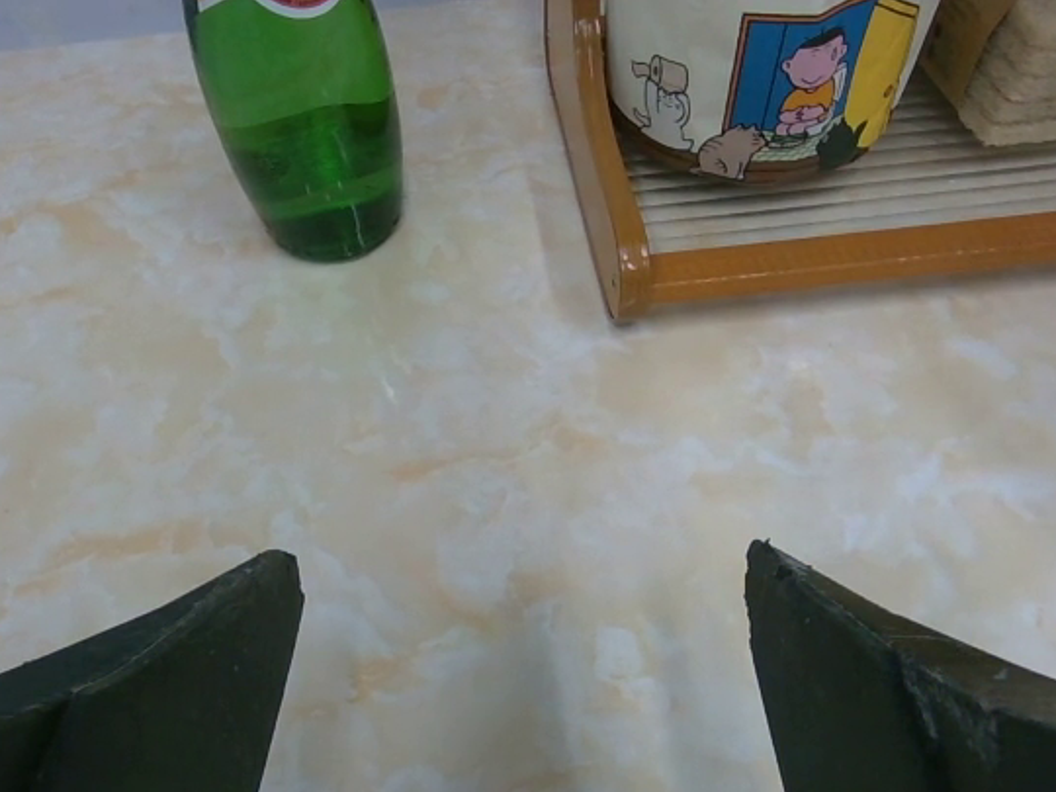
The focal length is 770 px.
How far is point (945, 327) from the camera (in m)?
0.29
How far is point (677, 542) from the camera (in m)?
0.24
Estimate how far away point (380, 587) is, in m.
0.24
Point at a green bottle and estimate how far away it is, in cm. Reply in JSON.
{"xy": [296, 81], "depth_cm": 25.0}
